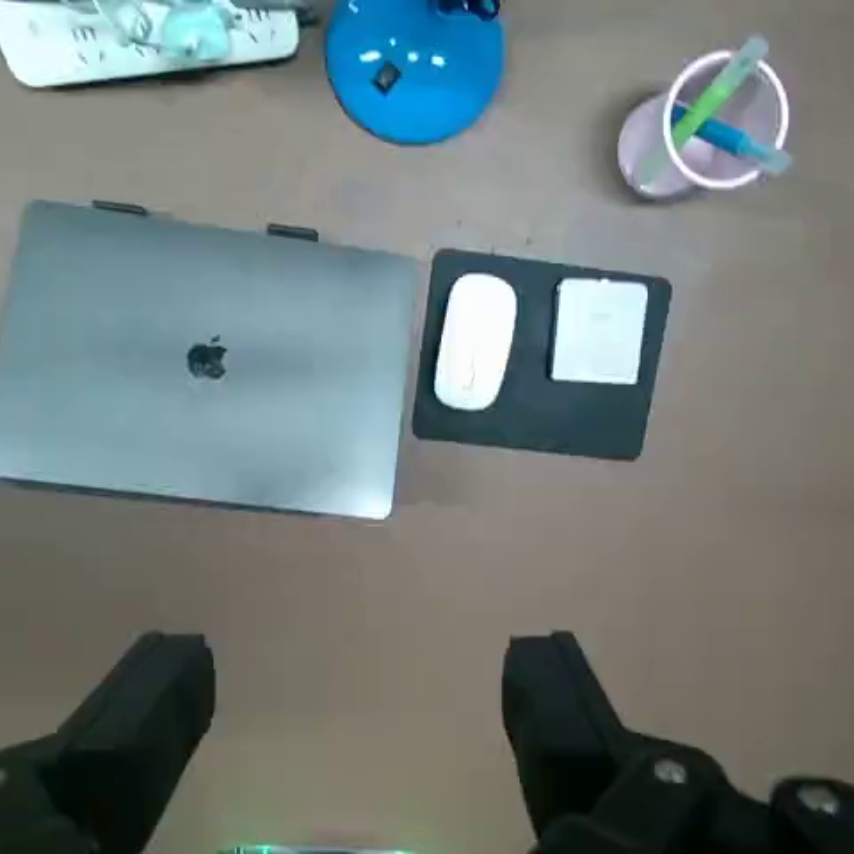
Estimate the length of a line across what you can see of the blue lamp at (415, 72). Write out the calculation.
Actual size ≈ 13.4 cm
Endpoints: (328, 72), (500, 72)
Size in pixels = 500 - 328 = 172 px
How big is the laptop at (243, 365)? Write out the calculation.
Actual size ≈ 30.2 cm
Endpoints: (0, 337), (404, 384)
Size in pixels = √((404 - 0)² + (384 - 337)²) = 407 px
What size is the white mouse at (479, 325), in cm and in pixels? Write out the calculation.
Actual size ≈ 11.3 cm
Endpoints: (464, 410), (488, 275)
Size in pixels = √((488 - 464)² + (410 - 275)²) = 137 px
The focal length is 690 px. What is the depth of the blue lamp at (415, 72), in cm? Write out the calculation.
Depth = focal length × actual size / size in pixels = 690 × 13.4 / 172 = 53.8 cm
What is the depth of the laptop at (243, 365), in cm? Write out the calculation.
Depth = focal length × actual size / size in pixels = 690 × 30.2 / 407 = 51.2 cm
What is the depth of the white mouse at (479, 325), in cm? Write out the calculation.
Depth = focal length × actual size / size in pixels = 690 × 11.3 / 137 = 56.9 cm
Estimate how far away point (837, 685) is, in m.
0.678
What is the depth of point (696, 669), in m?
0.666
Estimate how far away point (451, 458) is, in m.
0.608
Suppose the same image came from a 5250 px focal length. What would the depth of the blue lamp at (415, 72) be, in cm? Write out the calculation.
Depth = focal length × actual size / size in pixels = 5250 × 13.4 / 172 = 409.0 cm
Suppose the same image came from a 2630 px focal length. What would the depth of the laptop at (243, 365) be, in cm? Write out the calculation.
Depth = focal length × actual size / size in pixels = 2630 × 30.2 / 407 = 195.1 cm
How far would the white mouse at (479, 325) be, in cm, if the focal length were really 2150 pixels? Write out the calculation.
Depth = focal length × actual size / size in pixels = 2150 × 11.3 / 137 = 177.3 cm
